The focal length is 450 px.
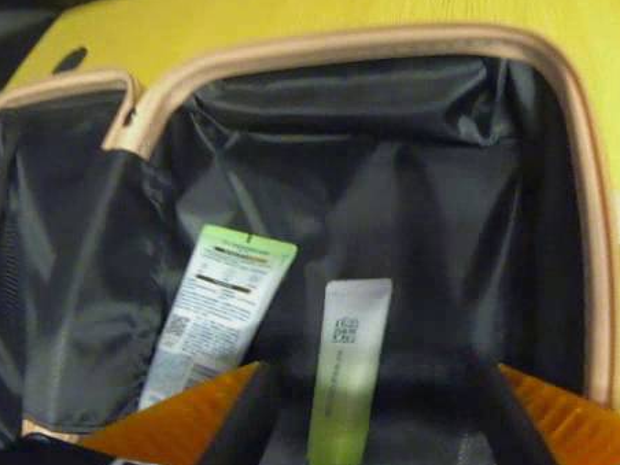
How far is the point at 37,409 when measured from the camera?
0.545ft

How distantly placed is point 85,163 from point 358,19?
0.779 ft

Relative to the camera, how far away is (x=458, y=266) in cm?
20.0

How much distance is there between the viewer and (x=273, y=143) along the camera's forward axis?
0.878 feet

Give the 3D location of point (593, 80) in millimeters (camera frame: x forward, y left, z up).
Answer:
(231, -186, 112)

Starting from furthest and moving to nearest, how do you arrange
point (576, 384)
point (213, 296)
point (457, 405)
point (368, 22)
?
point (368, 22) > point (213, 296) > point (457, 405) > point (576, 384)

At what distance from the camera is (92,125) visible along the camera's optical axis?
259 mm

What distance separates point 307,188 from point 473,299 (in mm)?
115

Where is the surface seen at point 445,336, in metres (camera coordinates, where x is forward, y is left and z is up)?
(0.188, -0.060, -0.055)

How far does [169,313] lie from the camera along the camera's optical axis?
0.729ft

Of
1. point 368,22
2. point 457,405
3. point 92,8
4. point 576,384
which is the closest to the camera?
point 576,384

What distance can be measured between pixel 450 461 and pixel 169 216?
20.2cm

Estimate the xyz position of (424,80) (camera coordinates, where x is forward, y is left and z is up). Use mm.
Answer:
(201, -56, 85)

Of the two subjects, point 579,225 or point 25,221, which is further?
point 25,221

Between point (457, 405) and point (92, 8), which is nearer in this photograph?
point (457, 405)

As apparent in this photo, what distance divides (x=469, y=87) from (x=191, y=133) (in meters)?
0.168

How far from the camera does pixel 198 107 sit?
25.5cm

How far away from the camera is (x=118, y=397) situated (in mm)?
193

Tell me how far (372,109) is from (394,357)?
14.1 cm

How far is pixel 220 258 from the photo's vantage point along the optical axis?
0.234 metres

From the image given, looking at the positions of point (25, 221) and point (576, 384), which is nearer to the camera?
point (576, 384)

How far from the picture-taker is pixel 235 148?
276mm
